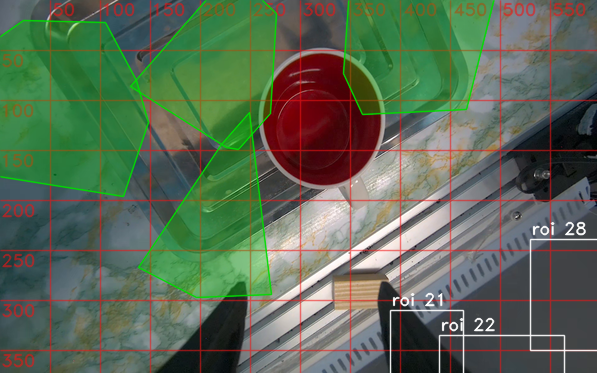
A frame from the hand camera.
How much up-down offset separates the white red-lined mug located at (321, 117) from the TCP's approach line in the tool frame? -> Up 4.0 cm
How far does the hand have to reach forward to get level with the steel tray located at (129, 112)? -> 14.4 cm
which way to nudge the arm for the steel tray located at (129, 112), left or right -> Left
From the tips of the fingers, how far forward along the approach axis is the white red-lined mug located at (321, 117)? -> 14.8 cm
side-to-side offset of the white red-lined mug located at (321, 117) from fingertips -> Right 1.2 cm
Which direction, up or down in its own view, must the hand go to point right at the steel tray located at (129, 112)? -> Up
